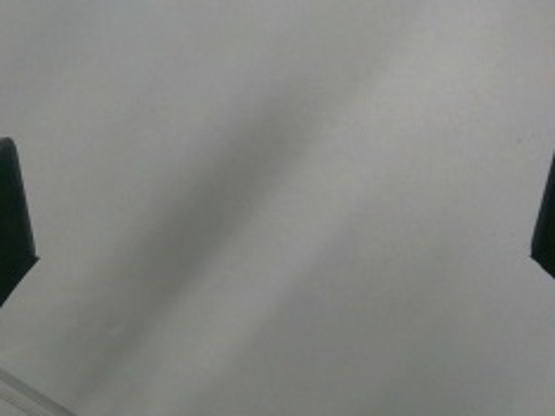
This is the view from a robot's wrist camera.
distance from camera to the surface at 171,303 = 0.176 m.
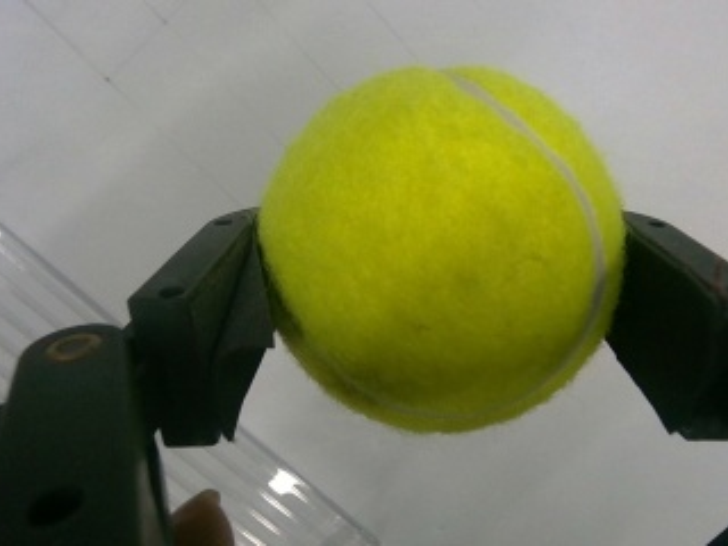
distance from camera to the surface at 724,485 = 0.230 m.
